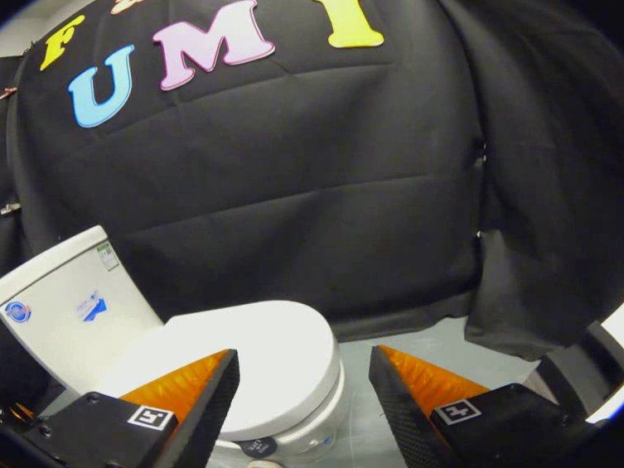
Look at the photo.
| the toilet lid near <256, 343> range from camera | 14.5 inches |
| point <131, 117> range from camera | 26.0 inches |
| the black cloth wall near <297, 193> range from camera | 28.7 inches |
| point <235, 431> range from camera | 8.7 inches |
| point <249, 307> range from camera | 18.2 inches |
